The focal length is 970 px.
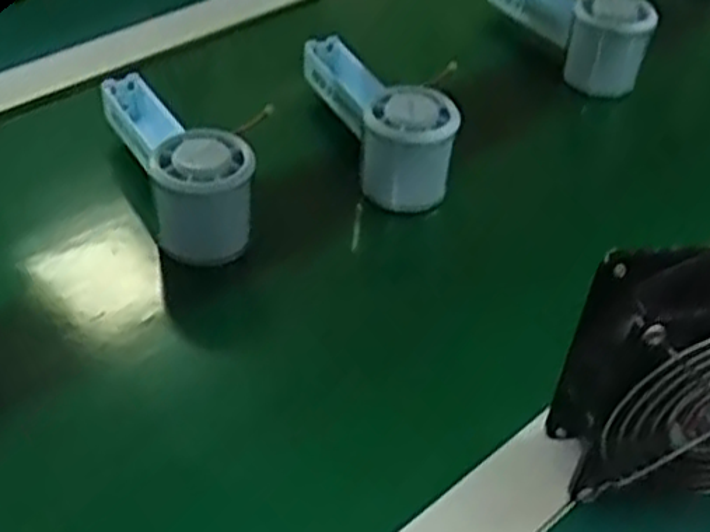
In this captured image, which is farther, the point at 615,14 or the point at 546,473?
the point at 615,14

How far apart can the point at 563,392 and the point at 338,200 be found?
0.31 m

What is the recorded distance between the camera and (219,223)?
1.779 feet

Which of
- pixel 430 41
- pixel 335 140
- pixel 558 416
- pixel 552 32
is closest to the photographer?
pixel 558 416

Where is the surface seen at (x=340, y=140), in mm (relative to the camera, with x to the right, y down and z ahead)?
(-10, -90, 690)

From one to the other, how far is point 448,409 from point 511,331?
0.11 m

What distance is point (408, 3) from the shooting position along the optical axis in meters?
0.87

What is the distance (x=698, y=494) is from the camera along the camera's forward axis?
0.44m

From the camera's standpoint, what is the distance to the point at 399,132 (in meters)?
0.56

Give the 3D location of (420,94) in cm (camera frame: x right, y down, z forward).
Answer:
(4.0, -10.4, 58.8)

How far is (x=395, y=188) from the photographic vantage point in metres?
0.59

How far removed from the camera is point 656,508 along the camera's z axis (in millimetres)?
434

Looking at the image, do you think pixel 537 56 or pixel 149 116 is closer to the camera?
pixel 149 116

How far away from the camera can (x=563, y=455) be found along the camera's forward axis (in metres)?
0.46

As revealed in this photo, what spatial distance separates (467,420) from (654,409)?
37.1 cm

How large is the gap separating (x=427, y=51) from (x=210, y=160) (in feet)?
1.31

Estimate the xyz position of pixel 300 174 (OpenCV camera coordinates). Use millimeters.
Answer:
(-42, -70, 735)

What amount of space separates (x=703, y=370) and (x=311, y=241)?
0.42 m

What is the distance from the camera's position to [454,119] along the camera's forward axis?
570 mm

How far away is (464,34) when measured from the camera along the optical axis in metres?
0.85

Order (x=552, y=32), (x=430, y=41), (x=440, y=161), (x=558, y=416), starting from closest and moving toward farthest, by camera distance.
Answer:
(x=558, y=416) → (x=440, y=161) → (x=552, y=32) → (x=430, y=41)

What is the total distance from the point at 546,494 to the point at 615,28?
0.39 metres

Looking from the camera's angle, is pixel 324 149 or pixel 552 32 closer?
pixel 324 149
